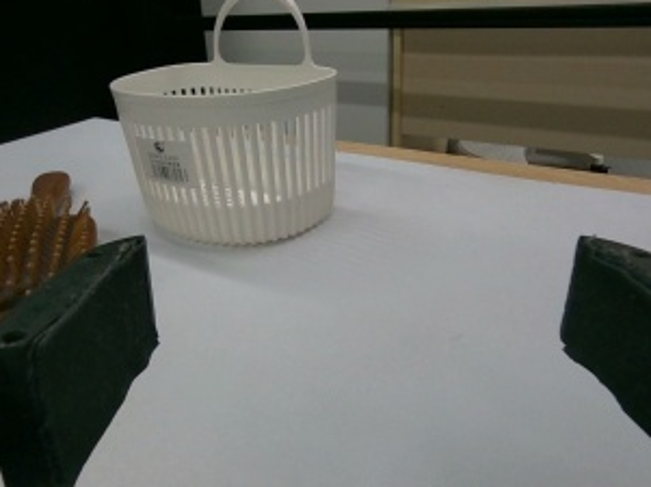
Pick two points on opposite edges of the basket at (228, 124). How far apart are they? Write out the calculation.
True size ~ 13.6 cm
Edge pixels: (131, 152), (334, 91)
Apparent size = sqrt((334 - 131)**2 + (152 - 91)**2) = 212 px
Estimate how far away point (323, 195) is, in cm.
32.4
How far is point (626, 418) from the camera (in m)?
0.174
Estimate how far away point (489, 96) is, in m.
1.361
